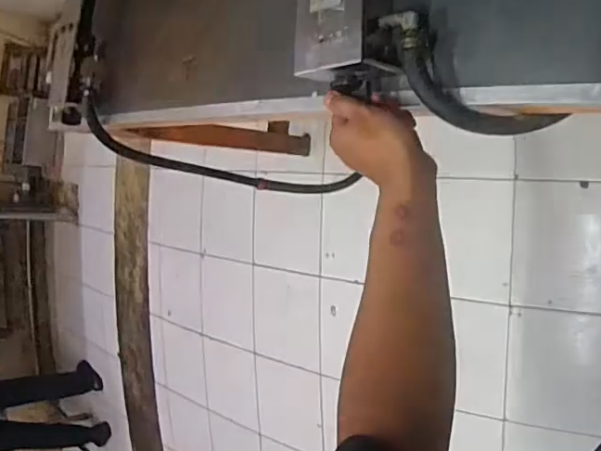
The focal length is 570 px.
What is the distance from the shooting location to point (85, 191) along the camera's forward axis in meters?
2.81

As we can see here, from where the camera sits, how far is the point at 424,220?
1.471ft

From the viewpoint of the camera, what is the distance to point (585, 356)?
3.707 feet

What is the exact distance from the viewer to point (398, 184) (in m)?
0.46

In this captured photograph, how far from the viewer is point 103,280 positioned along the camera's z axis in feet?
8.91

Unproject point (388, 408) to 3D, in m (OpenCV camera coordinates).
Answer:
(0.057, 0.131, 0.392)

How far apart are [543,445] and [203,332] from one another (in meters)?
1.31

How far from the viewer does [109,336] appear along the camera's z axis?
2.71 meters

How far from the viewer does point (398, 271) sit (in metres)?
0.43

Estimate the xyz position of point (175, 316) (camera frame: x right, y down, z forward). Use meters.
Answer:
(-0.517, 0.361, 2.238)

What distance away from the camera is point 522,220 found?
123.2 centimetres

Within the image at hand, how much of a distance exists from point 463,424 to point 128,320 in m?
1.69

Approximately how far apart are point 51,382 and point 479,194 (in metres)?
3.04

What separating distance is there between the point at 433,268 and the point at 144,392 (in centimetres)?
239.2

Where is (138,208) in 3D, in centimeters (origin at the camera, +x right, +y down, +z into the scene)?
(-72.4, -5.9, 244.9)

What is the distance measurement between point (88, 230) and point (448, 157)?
2.07 m

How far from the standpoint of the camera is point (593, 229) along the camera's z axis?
1113mm
